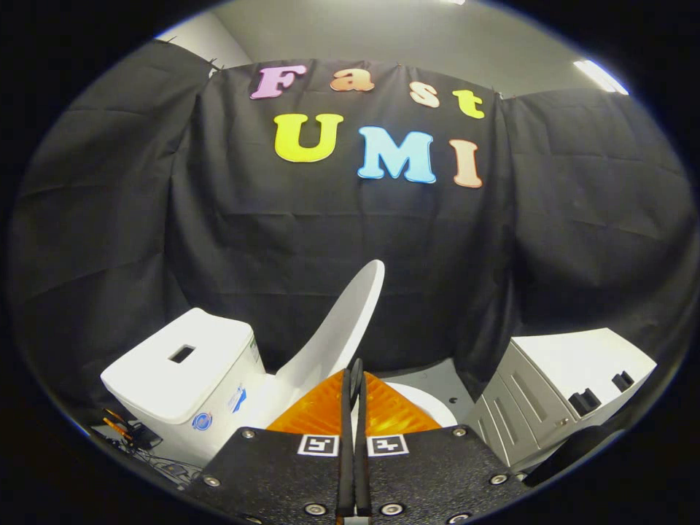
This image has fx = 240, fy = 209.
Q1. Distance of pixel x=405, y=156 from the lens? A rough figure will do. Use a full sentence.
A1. In this image, the depth of pixel x=405, y=156 is roughly 99 cm.

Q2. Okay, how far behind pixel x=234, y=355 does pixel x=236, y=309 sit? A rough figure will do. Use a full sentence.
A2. The range offset of pixel x=236, y=309 beyond pixel x=234, y=355 is 64 cm.

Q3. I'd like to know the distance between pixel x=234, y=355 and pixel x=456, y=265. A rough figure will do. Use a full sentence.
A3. The Euclidean distance from pixel x=234, y=355 to pixel x=456, y=265 measures 103 cm.

